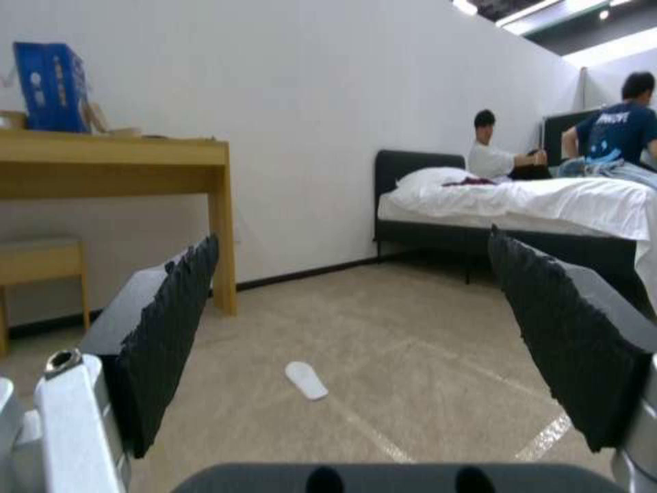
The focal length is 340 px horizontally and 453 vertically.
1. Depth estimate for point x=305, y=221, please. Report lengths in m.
2.818 meters.
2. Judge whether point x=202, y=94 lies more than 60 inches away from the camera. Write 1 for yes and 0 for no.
1
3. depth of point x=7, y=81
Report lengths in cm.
174.6 centimeters.
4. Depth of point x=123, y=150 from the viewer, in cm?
172.4 centimeters.
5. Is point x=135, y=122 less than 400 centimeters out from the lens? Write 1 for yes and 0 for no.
1
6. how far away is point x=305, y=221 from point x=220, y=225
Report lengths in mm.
867 millimeters.
